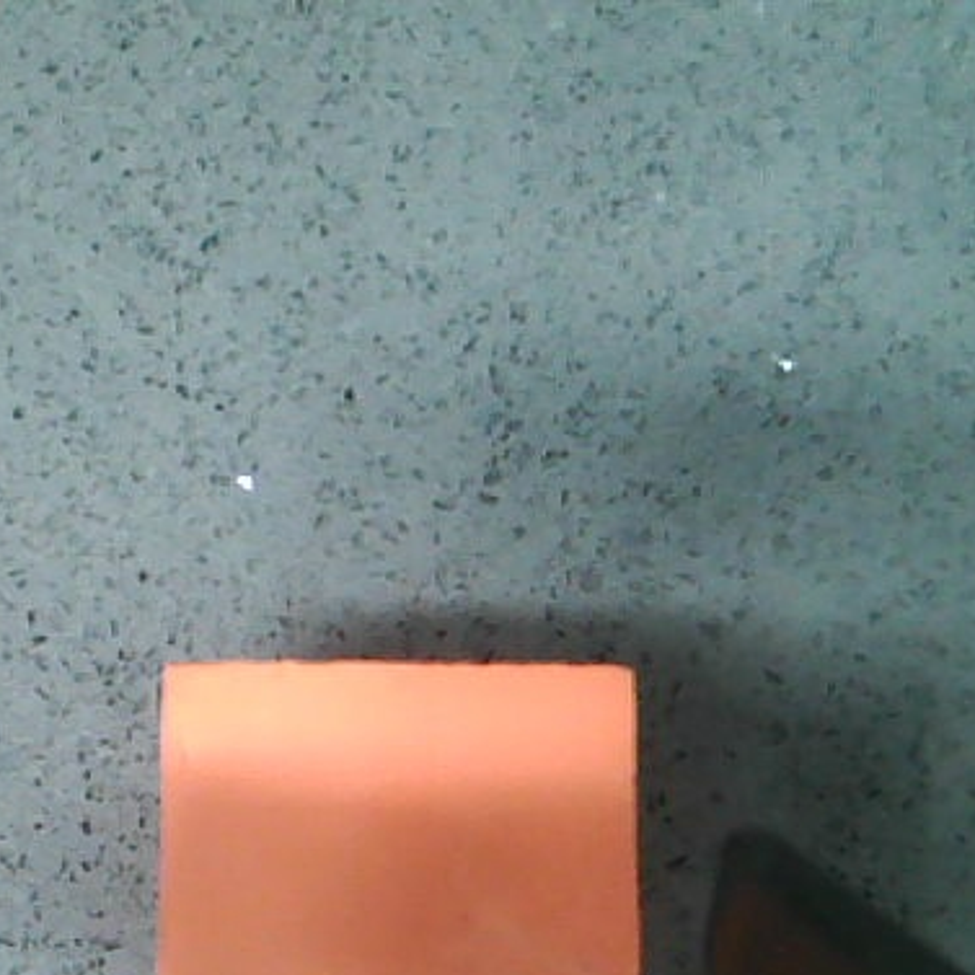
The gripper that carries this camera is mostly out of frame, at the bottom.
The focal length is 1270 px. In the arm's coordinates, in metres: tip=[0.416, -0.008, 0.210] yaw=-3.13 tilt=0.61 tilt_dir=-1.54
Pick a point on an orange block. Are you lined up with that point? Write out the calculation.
Orange block: pixel (399, 921)
Where the gripper would land if lowered vertically: (370, 935)
Gap right in the image ≈ 0.004 m
Gap up in the image ≈ 0.002 m
Image right, in the arm's axes = (cos(yaw), sin(yaw)) = (cos(-3.13), sin(-3.13)) = (-1.000, -0.012)
Image up, in the arm's axes = (-sin(yaw), cos(yaw)) = (0.012, -1.000)
Move = gap right · image right + gap up · image up = 0.004 · (-1.000, -0.012) + 0.002 · (0.012, -1.000) = (-0.004, -0.002) m
Target = tip + move = (0.416, -0.008) + (-0.004, -0.002) = (0.412, -0.010) m
Length of the move = √((-0.004)² + (-0.002)²) = 0.004 m
Lined up (within 0.02 m)? 0.004 < 0.02, so yes
